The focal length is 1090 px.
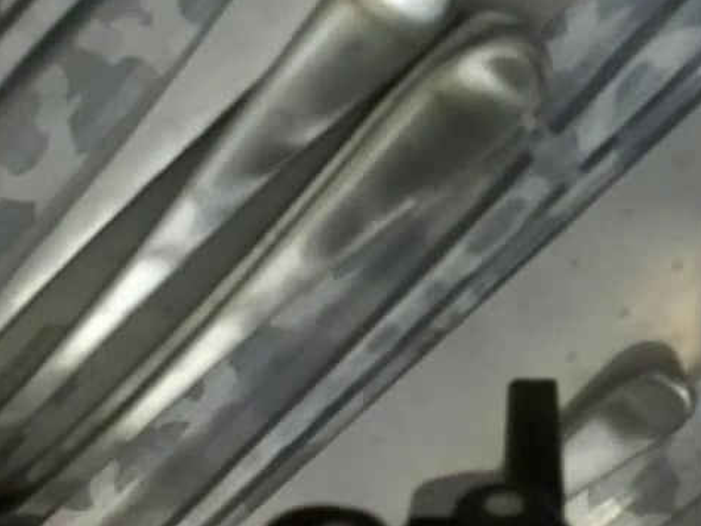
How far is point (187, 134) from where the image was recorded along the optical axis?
18.4cm

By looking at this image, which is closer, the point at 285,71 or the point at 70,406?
the point at 285,71

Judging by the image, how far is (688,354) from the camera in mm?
185

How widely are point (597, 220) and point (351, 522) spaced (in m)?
0.083

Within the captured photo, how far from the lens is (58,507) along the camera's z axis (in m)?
0.211

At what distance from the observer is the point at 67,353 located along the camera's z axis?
0.654 feet

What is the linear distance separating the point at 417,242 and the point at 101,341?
58 mm

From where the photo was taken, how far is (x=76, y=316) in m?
0.197

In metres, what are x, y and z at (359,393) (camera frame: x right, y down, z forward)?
(0.002, 0.024, 0.197)

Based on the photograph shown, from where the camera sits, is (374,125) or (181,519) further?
(181,519)

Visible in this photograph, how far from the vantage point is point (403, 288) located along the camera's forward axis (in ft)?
0.619

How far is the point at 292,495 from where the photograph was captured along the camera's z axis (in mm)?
206

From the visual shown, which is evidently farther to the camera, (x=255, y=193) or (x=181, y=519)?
(x=181, y=519)

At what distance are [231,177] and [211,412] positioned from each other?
1.79 inches

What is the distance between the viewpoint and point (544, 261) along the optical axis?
0.184 metres

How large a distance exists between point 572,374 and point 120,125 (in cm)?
8.7

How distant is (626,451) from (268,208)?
0.076m

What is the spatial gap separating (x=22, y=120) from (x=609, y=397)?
0.109 m

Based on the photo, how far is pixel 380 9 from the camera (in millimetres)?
167

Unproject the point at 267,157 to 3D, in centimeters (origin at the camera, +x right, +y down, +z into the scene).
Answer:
(-1.3, -1.7, 18.0)

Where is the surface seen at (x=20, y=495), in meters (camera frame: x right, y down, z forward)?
(-0.060, 0.043, 0.210)
